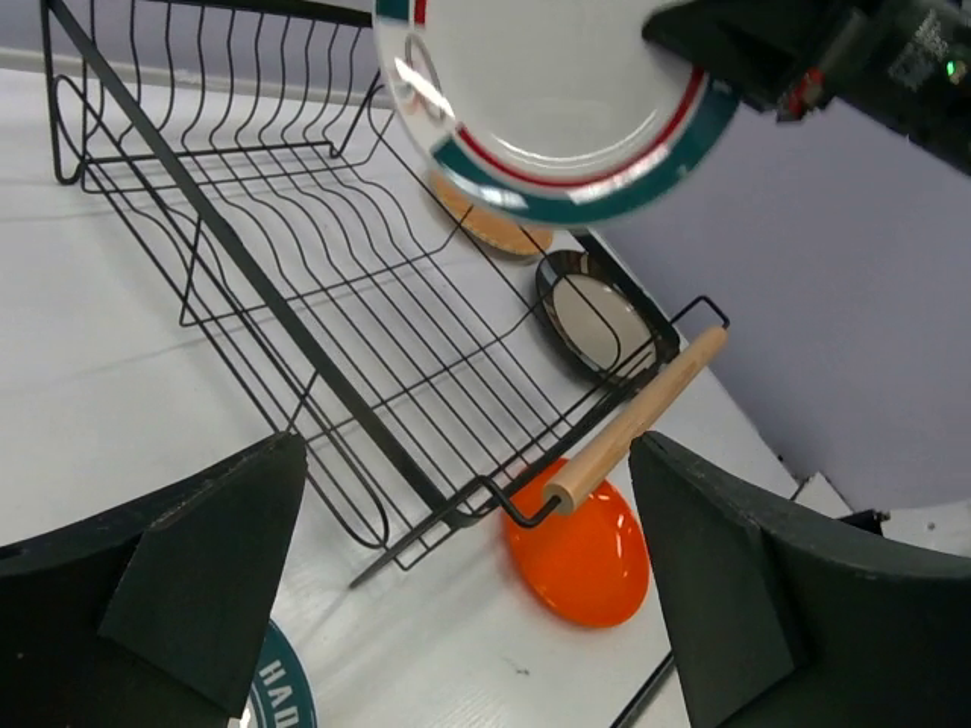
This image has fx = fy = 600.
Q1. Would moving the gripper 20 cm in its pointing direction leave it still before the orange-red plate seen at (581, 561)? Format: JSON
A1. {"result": false}

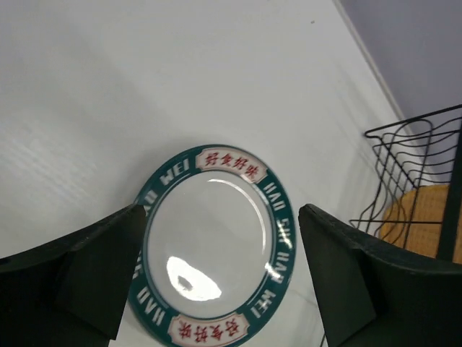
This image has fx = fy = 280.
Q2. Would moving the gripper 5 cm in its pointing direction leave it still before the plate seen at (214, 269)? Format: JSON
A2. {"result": false}

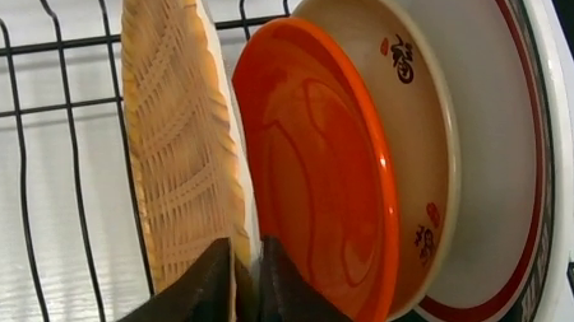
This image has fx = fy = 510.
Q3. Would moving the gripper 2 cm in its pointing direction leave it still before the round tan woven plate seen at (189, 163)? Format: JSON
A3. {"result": true}

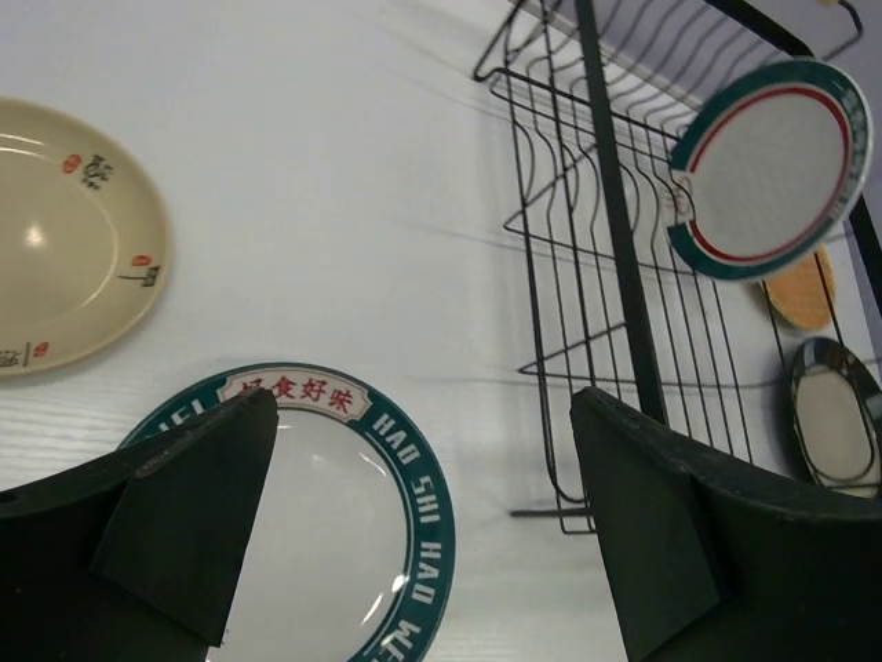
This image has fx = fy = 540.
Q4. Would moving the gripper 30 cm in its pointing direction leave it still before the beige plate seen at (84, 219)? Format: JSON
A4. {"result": false}

